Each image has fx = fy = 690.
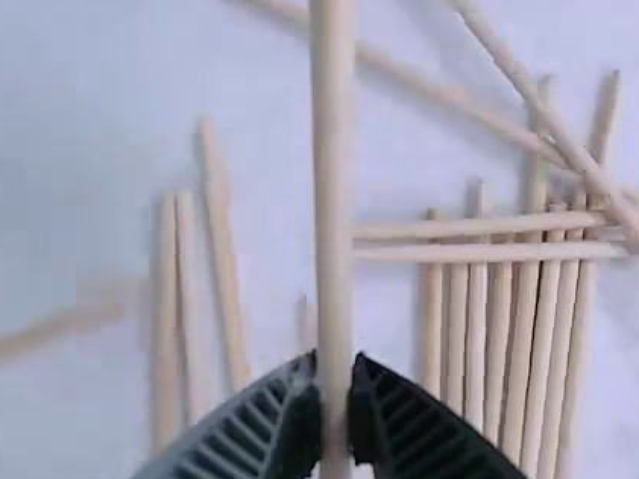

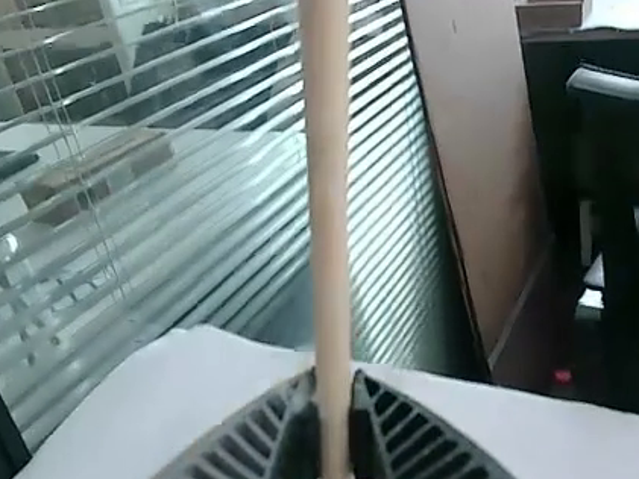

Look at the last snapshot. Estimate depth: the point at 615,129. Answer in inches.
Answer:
20.9
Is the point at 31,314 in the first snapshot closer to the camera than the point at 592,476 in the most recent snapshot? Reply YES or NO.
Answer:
YES
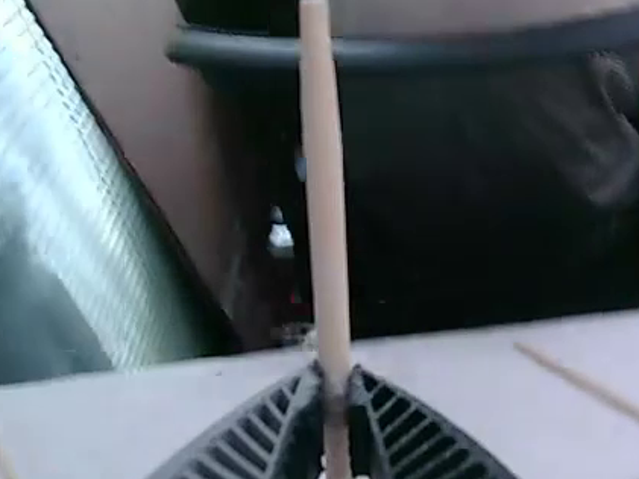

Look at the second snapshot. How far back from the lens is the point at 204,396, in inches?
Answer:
20.8
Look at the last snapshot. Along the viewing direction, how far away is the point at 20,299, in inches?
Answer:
32.6
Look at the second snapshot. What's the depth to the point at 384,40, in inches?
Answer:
39.2
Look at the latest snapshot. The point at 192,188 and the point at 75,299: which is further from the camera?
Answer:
point at 192,188
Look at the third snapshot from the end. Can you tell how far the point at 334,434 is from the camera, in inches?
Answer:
5.2
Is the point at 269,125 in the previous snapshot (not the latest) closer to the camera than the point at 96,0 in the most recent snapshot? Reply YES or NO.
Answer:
YES
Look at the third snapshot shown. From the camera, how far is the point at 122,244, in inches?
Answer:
41.3
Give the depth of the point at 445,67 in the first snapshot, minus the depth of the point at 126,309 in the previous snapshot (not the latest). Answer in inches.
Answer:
-16.1
